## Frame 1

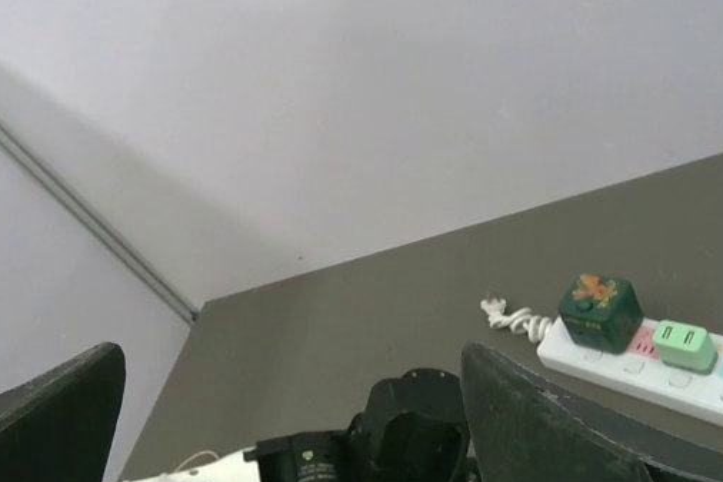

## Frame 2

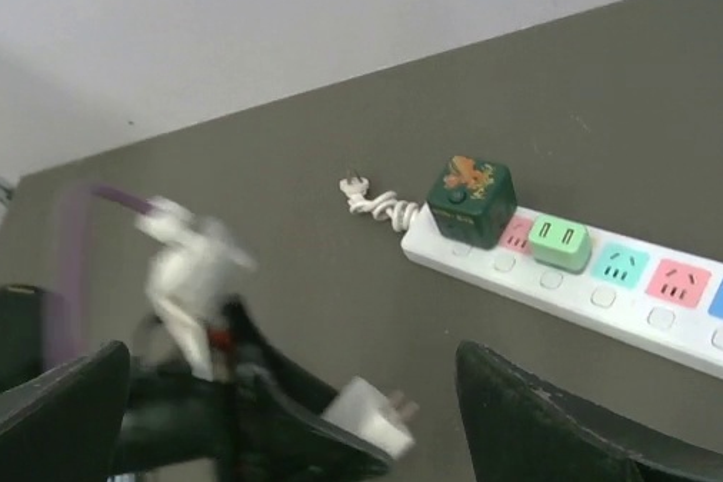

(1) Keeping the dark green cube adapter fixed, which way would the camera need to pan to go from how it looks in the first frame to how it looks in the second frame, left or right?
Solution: right
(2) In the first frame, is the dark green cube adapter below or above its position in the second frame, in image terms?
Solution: below
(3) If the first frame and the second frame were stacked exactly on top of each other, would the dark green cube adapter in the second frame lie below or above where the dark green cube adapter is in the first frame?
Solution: above
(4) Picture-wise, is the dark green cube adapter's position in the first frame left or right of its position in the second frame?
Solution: right
